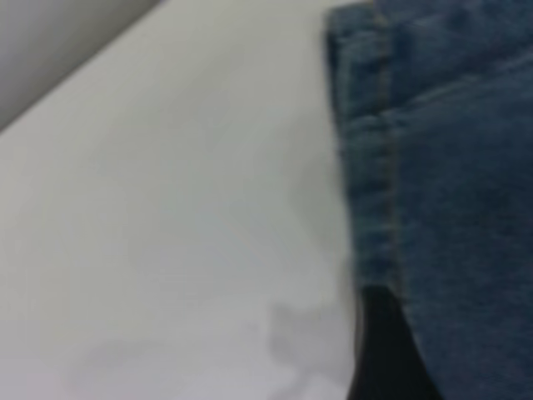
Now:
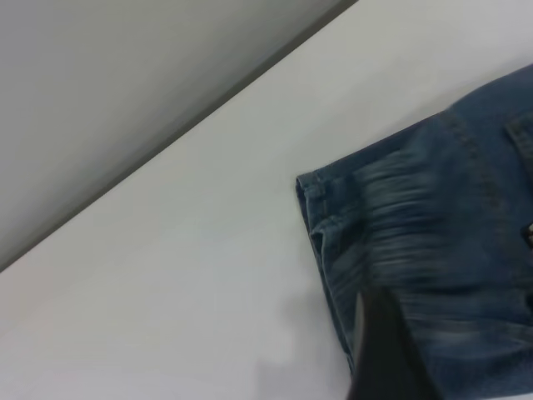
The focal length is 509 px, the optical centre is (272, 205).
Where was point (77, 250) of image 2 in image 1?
out of view
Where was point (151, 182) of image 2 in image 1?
out of view
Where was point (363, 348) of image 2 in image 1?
on the gripper
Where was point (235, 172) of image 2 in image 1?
out of view
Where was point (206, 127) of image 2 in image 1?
out of view
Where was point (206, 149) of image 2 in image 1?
out of view
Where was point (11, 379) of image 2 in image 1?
out of view
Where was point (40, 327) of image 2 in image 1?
out of view
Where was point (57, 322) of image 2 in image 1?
out of view
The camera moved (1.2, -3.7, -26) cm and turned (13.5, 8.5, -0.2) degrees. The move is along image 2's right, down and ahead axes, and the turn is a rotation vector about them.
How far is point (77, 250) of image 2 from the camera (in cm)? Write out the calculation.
Same point in image 1: out of view, so can't triangulate
Depth by eye ~ 48.7 cm
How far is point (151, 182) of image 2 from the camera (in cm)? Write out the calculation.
Same point in image 1: out of view, so can't triangulate
Depth by eye ~ 48.8 cm
